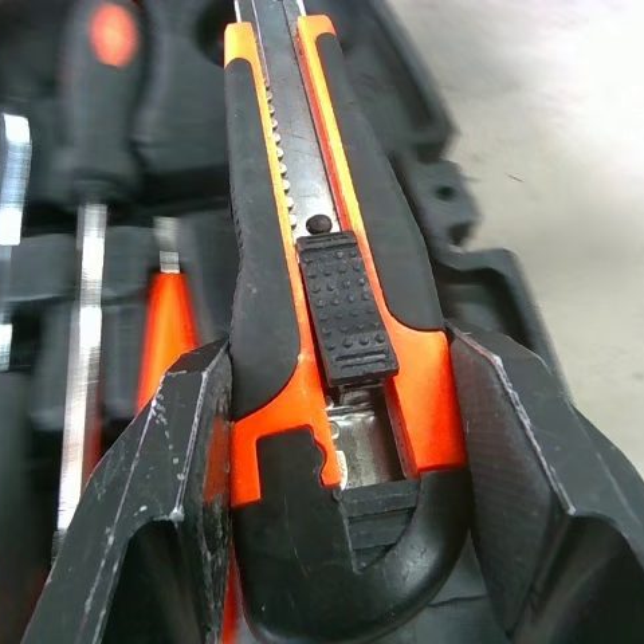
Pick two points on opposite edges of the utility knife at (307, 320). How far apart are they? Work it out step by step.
Physical span ≈ 3.5 cm
Edges: (234, 322), (443, 318)
Span in pixels = √((443 - 234)² + (322 - 318)²) = 209 px
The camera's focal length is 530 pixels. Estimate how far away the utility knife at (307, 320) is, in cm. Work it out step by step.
Distance from the camera = focal length × physical span / span in pixels = 530 × 3.5 / 209 = 8.9 cm
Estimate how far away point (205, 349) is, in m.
0.085
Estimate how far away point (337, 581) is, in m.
0.071
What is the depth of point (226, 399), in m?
0.079
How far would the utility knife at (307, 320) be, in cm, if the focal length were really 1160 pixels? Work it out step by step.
Distance from the camera = focal length × physical span / span in pixels = 1160 × 3.5 / 209 = 19.4 cm
